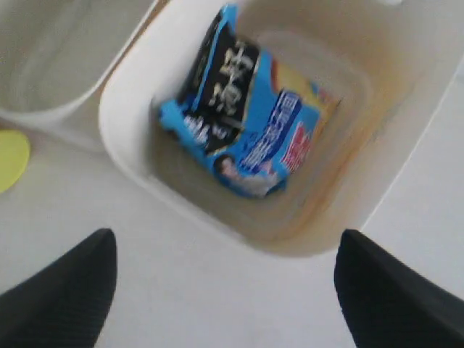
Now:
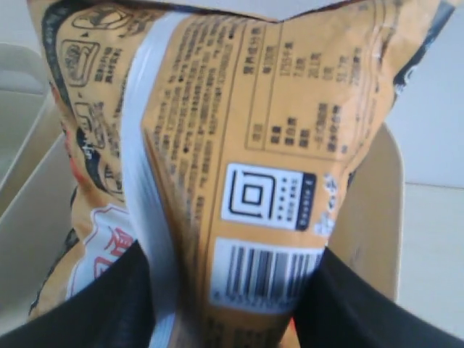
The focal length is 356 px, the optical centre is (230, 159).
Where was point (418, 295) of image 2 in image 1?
[431, 146]
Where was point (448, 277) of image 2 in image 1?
[458, 140]
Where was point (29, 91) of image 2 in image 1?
out of view
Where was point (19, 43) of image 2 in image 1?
out of view
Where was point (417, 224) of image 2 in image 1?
[452, 98]
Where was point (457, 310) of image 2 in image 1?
[454, 163]
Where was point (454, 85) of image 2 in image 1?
out of view
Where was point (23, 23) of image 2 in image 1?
out of view
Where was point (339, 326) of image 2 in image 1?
on the gripper
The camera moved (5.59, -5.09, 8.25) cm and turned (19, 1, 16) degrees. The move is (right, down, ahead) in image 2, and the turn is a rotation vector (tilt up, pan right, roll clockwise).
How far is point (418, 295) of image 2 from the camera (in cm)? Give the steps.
In image 1: (431, 146)
Lens distortion: small
With the camera's turn undone = (431, 146) rotated by (-19, -1, -16) degrees = (431, 209)
Shift in y = 209 - 295 = -86 px
Pixels from centre = 209 - 159 = 50 px
Depth = (focal length · move down - pixels from centre · move ahead) / shift = (356 · (-5.09) - 50 · 8.25) / (-86) = (-1812.04 - 412.5) / (-86) = -2224.54 / (-86) = 25.9 cm
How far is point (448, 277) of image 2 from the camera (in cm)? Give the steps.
In image 1: (458, 140)
Lens distortion: small
With the camera's turn undone = (458, 140) rotated by (-19, -1, -16) degrees = (454, 196)
Shift in y = 196 - 277 = -81 px
Pixels from centre = 196 - 159 = 37 px
Depth = (focal length · move down - pixels from centre · move ahead) / shift = (356 · (-5.09) - 37 · 8.25) / (-81) = (-1812.04 - 305.25) / (-81) = -2117.29 / (-81) = 26.1 cm
